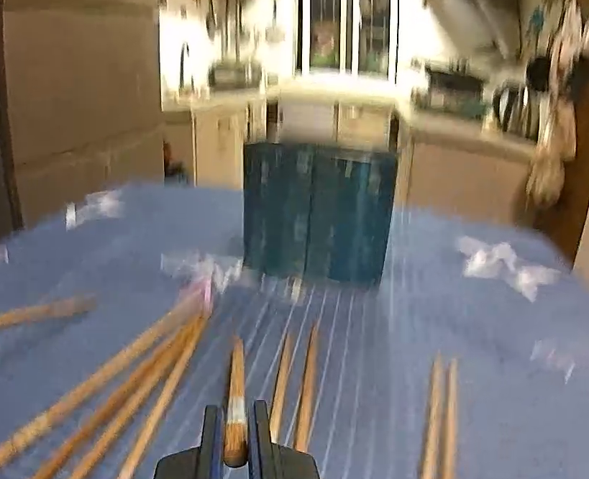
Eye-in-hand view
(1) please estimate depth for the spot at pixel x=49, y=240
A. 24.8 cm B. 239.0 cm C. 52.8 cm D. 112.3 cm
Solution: C
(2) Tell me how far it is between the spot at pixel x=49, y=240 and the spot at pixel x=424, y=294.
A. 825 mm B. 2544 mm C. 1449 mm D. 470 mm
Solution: D
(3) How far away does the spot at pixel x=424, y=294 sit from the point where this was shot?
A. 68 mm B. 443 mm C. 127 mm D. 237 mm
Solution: B
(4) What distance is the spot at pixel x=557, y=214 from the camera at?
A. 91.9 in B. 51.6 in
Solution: B
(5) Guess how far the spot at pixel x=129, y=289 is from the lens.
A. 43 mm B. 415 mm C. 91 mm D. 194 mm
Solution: B
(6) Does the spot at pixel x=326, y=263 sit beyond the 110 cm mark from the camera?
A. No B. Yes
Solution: A
